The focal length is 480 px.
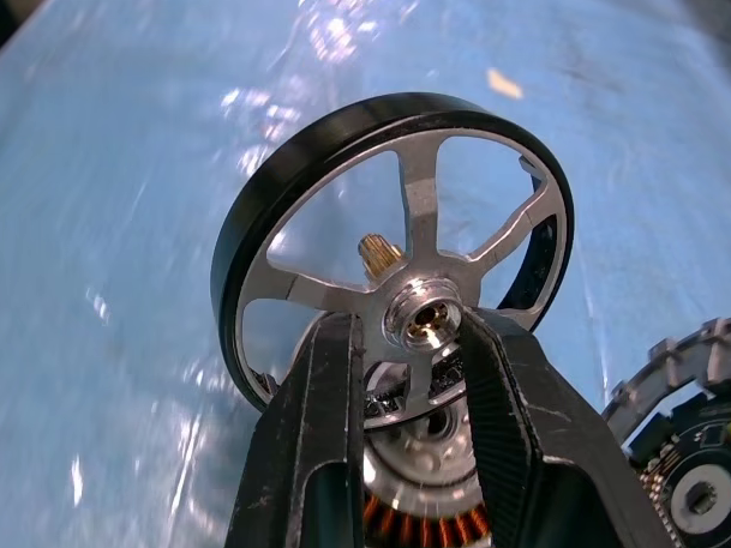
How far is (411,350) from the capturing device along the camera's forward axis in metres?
0.11

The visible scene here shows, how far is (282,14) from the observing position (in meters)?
0.31

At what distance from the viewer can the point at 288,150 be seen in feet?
0.30

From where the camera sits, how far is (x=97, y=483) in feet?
0.45

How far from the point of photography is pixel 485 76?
34.7cm

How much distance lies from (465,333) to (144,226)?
0.15 meters

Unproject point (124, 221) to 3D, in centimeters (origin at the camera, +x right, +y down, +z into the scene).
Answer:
(-9.7, -2.1, 18.7)

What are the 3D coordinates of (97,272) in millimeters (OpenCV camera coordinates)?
(-99, 0, 172)

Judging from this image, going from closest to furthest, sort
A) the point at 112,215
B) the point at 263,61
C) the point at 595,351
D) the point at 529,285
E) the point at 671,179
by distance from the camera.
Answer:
1. the point at 529,285
2. the point at 112,215
3. the point at 595,351
4. the point at 263,61
5. the point at 671,179

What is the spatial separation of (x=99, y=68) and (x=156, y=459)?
19.3 centimetres

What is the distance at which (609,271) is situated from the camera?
26.7 centimetres

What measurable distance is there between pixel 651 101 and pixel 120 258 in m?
0.44

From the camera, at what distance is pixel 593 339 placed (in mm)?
234

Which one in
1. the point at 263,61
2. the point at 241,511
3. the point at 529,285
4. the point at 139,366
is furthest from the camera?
the point at 263,61

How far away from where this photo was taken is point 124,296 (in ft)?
0.56

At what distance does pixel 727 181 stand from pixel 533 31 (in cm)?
20.1

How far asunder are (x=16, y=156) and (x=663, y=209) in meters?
0.37

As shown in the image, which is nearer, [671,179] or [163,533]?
[163,533]

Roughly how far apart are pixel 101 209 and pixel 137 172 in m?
0.03

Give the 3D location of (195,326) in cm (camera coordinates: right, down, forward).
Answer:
(-6.3, 2.0, 17.2)

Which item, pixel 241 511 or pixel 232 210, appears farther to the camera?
pixel 232 210

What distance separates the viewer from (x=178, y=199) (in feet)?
0.66

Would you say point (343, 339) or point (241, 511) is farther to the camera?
point (343, 339)
